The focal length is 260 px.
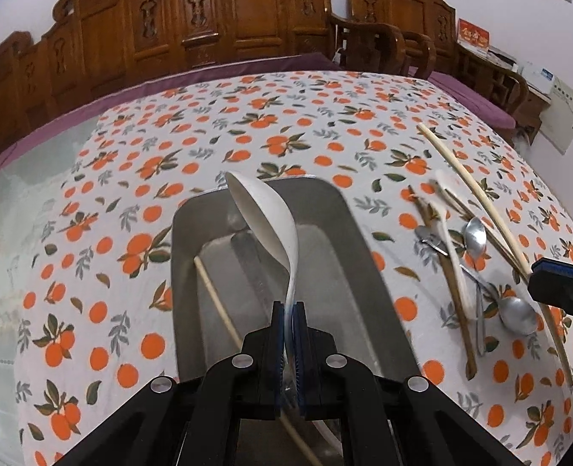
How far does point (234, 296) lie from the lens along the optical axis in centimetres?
19.0

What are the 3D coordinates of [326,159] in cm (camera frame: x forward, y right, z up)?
(30.0, 4.7, 8.7)

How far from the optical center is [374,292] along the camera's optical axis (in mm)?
157

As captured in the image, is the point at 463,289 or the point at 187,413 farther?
the point at 463,289

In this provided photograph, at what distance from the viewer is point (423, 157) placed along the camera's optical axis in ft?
1.036

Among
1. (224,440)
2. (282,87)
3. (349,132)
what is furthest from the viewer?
(282,87)

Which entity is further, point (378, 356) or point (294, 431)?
point (378, 356)

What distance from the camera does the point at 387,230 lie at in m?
0.235

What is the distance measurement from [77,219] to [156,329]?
195 millimetres

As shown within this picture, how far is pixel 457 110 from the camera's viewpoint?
0.462 meters

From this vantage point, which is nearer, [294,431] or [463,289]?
[294,431]

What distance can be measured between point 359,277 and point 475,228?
0.496ft

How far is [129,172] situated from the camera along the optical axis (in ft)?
0.961

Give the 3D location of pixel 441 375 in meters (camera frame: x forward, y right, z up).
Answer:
(0.150, 0.117, -0.106)

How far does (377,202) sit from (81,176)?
1.335ft

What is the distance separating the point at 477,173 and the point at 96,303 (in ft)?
1.616

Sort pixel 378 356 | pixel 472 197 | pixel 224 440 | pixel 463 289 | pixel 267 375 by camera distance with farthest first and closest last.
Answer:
1. pixel 472 197
2. pixel 463 289
3. pixel 378 356
4. pixel 267 375
5. pixel 224 440

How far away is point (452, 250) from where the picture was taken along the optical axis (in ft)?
0.673

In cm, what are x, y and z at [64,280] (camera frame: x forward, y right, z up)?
(19.3, -22.7, -4.5)

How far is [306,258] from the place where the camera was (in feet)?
0.698

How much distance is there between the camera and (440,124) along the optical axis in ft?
1.297

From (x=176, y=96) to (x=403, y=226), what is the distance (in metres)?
0.481

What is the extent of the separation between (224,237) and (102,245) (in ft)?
0.448
